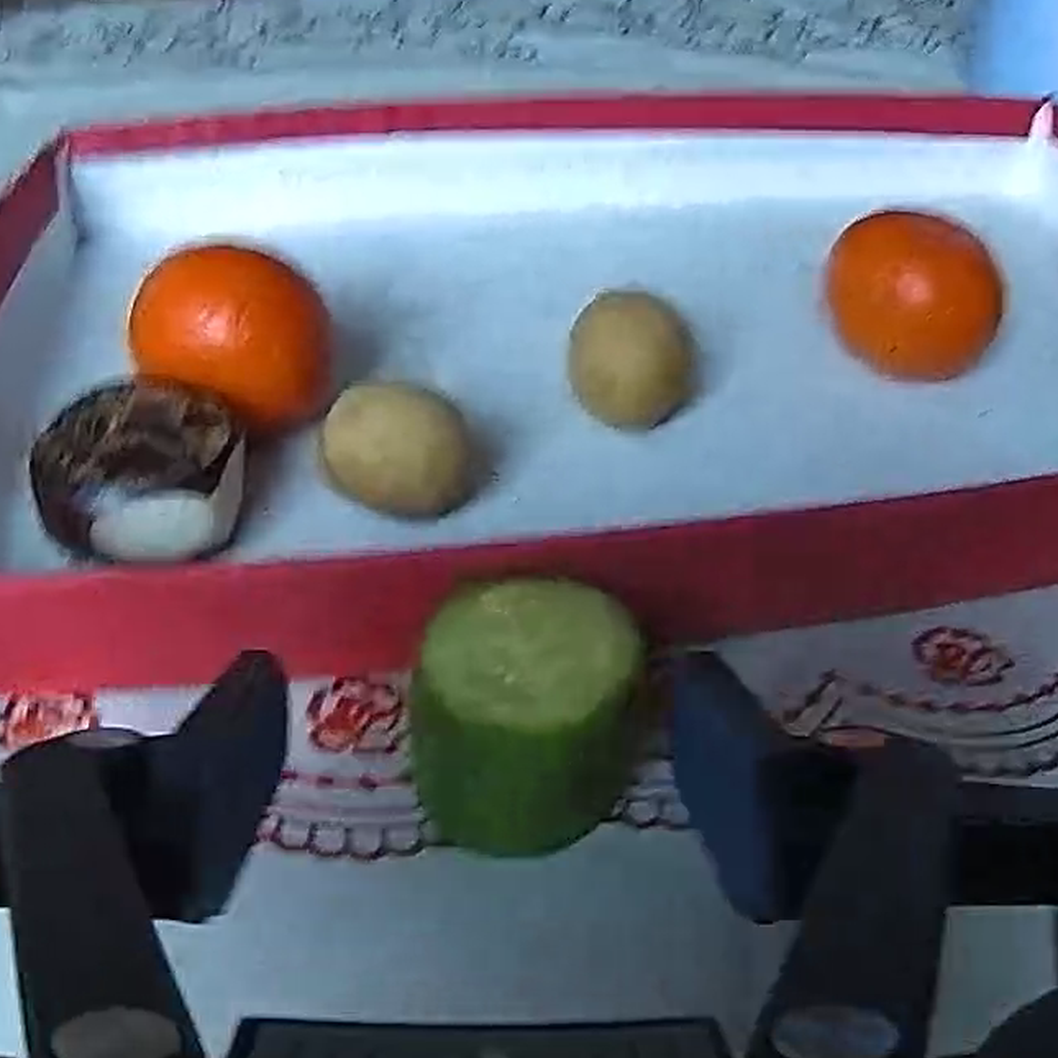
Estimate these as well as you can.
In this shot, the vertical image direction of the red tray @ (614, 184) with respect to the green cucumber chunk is up.
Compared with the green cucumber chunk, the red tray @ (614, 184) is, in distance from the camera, farther.
